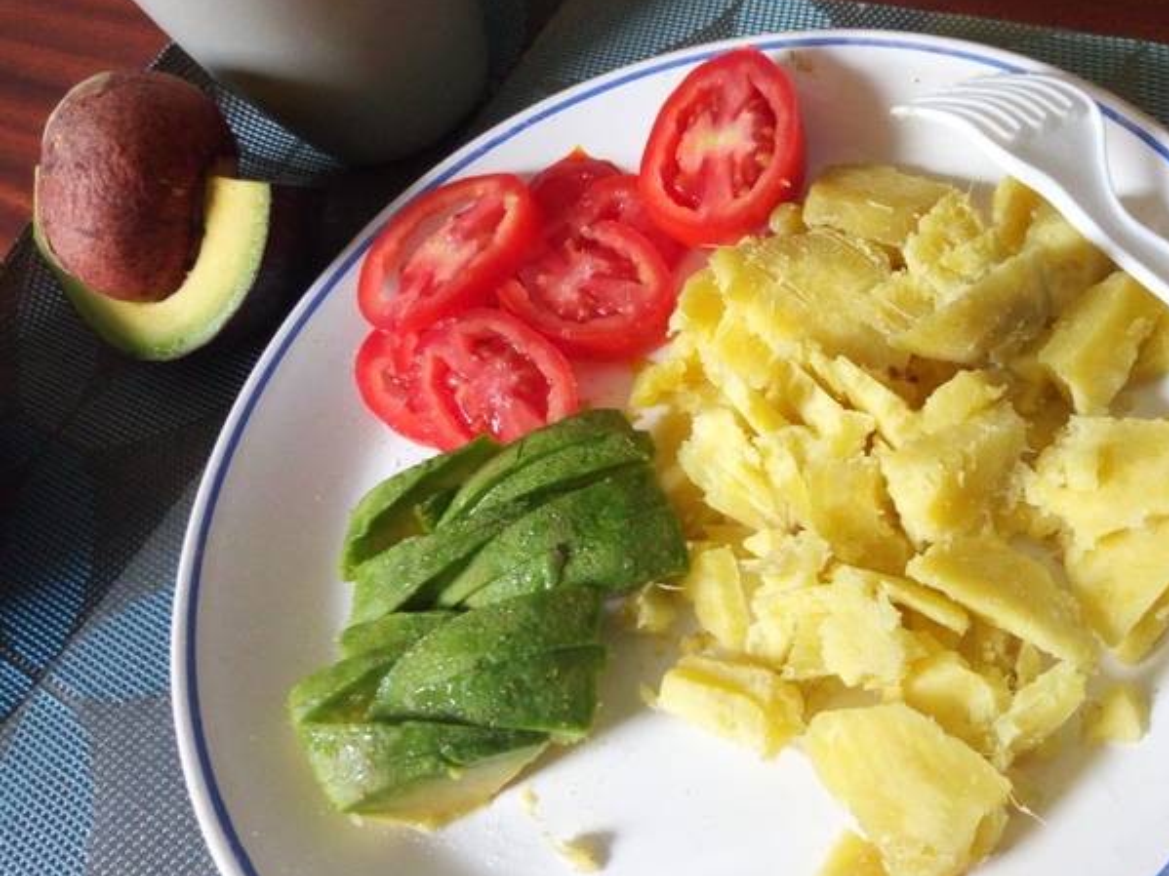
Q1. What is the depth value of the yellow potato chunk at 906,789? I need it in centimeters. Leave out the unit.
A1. 37.9

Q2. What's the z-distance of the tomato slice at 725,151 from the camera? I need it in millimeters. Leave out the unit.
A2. 480

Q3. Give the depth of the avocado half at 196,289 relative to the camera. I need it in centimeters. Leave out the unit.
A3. 51.3

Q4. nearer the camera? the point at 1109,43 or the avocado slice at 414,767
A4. avocado slice at 414,767

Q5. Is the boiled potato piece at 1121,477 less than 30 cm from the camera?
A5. No

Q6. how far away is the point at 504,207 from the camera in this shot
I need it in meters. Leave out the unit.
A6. 0.494

